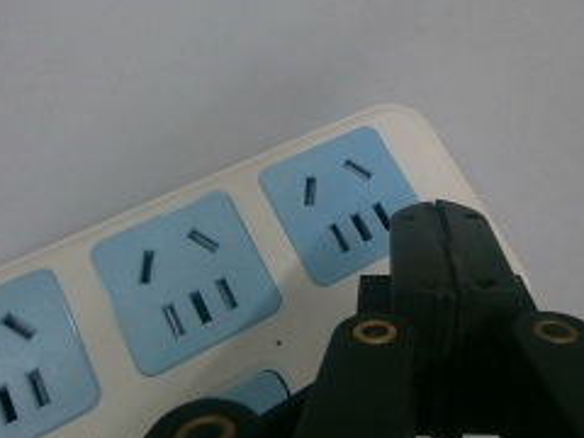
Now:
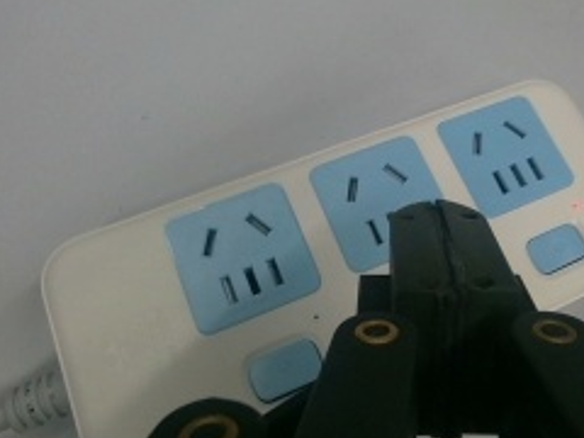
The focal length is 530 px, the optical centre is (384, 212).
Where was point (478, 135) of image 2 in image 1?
[311, 180]
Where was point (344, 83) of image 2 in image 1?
[175, 121]
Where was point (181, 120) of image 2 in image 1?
out of view
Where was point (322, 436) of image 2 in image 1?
on the gripper
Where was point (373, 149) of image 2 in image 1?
[176, 212]
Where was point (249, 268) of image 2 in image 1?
[3, 387]
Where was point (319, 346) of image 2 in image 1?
out of view
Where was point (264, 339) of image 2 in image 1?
out of view
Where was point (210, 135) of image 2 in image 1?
[5, 199]
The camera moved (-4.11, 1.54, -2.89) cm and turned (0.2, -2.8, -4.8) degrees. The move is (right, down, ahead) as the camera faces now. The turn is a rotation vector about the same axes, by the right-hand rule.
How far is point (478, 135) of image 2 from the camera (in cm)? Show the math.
In image 1: (311, 180)
Lens distortion: small
Corrected for the turn = (311, 180) rotated by (-0.2, 2.8, 4.8) degrees = (340, 177)
Shift in x = 340 − 478 = -138 px
Pixels from centre = 340 − 384 = -44 px
Depth = (focal length × move right − pixels from centre × move ahead) / shift = (530 × (-4.11) − (-44) × (-2.89)) / (-138) = (-2178.3 − 127.16) / (-138) = -2305.46 / (-138) = 16.7 cm
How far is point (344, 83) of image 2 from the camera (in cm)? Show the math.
In image 1: (175, 121)
Lens distortion: small
Corrected for the turn = (175, 121) rotated by (-0.2, 2.8, 4.8) degrees = (213, 109)
Shift in x = 213 − 344 = -131 px
Pixels from centre = 213 − 384 = -171 px
Depth = (focal length × move right − pixels from centre × move ahead) / shift = (530 × (-4.11) − (-171) × (-2.89)) / (-131) = (-2178.3 − 494.19) / (-131) = -2672.49 / (-131) = 20.4 cm
